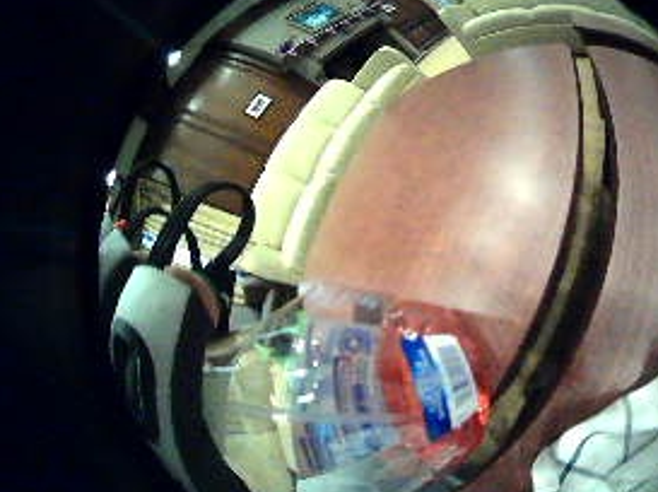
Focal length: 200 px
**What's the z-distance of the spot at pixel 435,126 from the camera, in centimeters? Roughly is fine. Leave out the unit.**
26

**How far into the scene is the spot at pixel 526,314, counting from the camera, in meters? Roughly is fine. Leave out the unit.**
0.07

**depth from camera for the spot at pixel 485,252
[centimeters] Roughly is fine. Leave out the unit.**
12

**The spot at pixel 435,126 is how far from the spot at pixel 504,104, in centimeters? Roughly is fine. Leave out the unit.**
14

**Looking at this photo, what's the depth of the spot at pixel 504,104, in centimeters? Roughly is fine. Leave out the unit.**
13

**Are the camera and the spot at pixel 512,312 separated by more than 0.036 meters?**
yes

